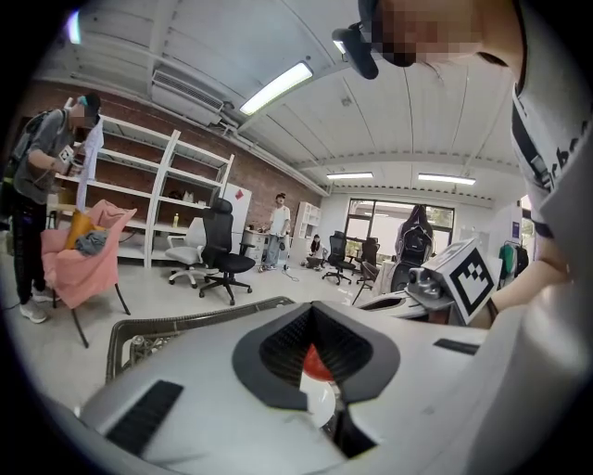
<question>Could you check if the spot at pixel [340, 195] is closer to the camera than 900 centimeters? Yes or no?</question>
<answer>yes</answer>
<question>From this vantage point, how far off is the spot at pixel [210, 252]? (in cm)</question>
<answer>around 125.5 centimeters</answer>
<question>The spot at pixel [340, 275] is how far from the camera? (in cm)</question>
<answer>around 273.3 centimeters</answer>
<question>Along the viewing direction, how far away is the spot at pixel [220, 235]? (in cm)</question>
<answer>around 154.0 centimeters</answer>
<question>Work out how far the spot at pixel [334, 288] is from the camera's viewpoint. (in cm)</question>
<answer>around 238.2 centimeters</answer>
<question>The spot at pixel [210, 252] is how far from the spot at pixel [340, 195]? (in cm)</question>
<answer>around 391.0 centimeters</answer>
